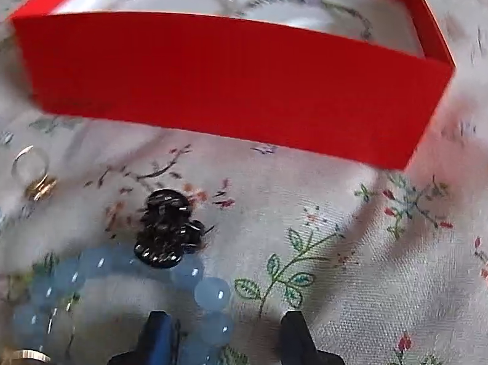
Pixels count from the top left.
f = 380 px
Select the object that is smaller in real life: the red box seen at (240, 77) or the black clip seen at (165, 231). the black clip
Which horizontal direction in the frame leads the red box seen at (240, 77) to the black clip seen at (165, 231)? left
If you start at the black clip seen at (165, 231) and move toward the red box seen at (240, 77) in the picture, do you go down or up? up
